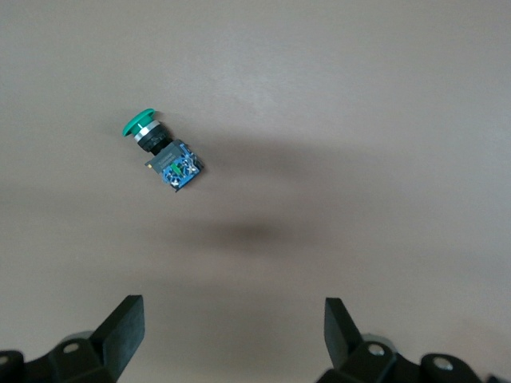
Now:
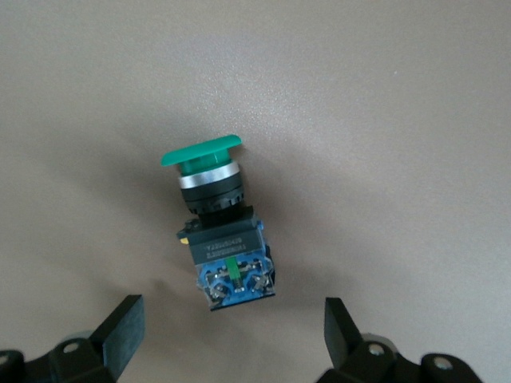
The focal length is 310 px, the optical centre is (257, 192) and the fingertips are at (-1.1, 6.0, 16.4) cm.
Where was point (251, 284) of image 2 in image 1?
[187, 172]
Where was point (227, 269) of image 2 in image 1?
[173, 170]
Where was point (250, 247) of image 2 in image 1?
[177, 155]
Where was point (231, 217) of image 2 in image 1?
[164, 146]
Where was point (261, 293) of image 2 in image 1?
[193, 174]
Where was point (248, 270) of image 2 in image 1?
[183, 167]
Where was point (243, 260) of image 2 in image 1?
[177, 162]
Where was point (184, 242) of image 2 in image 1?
[149, 166]
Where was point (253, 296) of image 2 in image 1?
[190, 177]
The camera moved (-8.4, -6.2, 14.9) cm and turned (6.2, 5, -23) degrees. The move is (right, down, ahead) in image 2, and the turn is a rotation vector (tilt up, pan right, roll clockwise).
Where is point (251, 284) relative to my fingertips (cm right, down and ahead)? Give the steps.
Match in image 1: (187, 172)
Lens distortion: small
With the camera's turn undone = (187, 172) rotated by (-6.2, -5, 23) degrees = (166, 173)
Parallax in y = 173 - 284 = -111 px
Pixels from centre = 173 - 192 = -19 px
Depth = (focal length · move down - pixels from centre · move ahead) / parallax = (310 · (-6.2) - (-19) · 14.9) / (-111) = (-1922 - (-283.1)) / (-111) = -1638.9 / (-111) = 14.8 cm
Right of the camera = (x - centre x) · depth / focal length = (251 - 257) · 14.8 / 310 = -0.3 cm
Down from the camera = (y - centre y) · depth / focal length = (284 - 192) · 14.8 / 310 = 4.4 cm
From the fingertips = (right, down, depth) - fingertips = (-0.3, 4.4, 14.8) - (-1.1, 6.0, 16.4) = (0.8, -1.6, -1.6) cm
Is that point where the fingertips would close? maybe
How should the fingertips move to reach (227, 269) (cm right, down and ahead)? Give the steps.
Match in image 1: (173, 170)
Lens distortion: small
With the camera's turn undone = (173, 170) rotated by (-6.2, -5, 23) degrees = (154, 165)
Parallax in y = 165 - 269 = -104 px
Pixels from centre = 165 - 192 = -27 px
Depth = (focal length · move down - pixels from centre · move ahead) / parallax = (310 · (-6.2) - (-27) · 14.9) / (-104) = (-1922 - (-402.3)) / (-104) = -1519.7 / (-104) = 14.6 cm
Right of the camera = (x - centre x) · depth / focal length = (227 - 257) · 14.6 / 310 = -1.4 cm
Down from the camera = (y - centre y) · depth / focal length = (269 - 192) · 14.6 / 310 = 3.6 cm
From the fingertips = (right, down, depth) - fingertips = (-1.4, 3.6, 14.6) - (-1.1, 6.0, 16.4) = (-0.3, -2.4, -1.8) cm
Is that point where the fingertips would close? no
